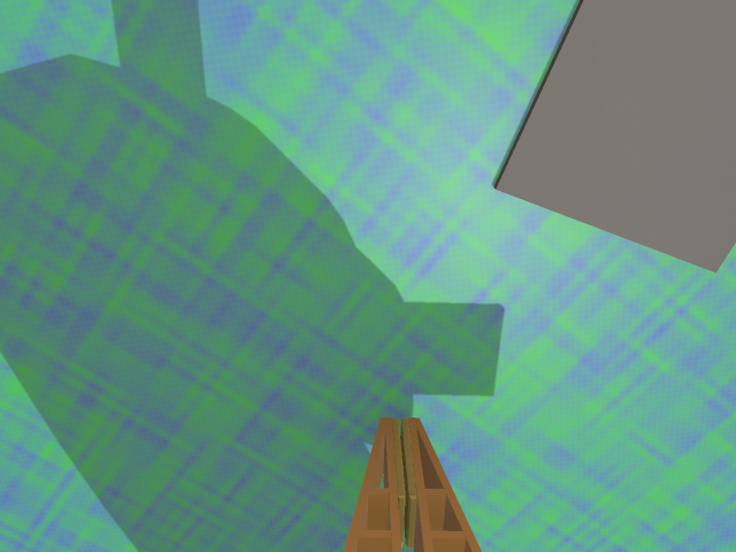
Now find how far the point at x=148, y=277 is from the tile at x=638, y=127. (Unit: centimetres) approximately 10.8 cm
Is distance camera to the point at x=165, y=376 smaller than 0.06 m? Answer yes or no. no
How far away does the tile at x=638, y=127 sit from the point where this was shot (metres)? approximately 0.113 m
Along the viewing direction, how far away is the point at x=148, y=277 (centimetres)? approximately 12.8 cm
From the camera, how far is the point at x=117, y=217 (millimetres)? approximately 123 mm
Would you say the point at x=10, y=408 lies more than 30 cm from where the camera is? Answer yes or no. no
